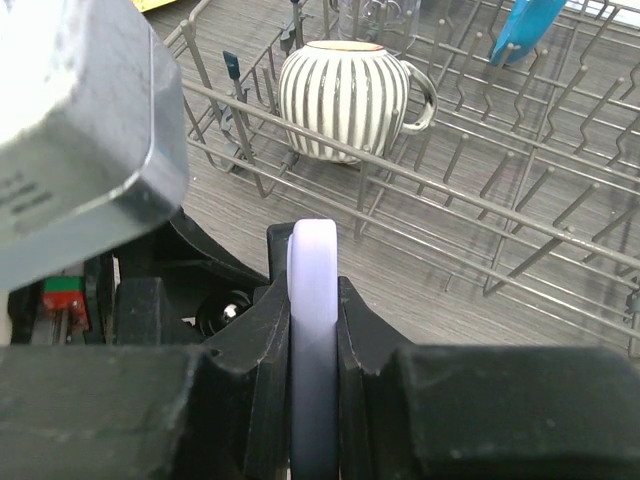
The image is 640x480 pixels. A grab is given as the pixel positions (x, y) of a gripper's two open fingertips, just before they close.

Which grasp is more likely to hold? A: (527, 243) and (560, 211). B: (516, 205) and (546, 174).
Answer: B

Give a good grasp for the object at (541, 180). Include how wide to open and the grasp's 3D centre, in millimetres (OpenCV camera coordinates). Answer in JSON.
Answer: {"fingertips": [[519, 183], [544, 199]], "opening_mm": 28, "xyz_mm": [200, -46, 369]}

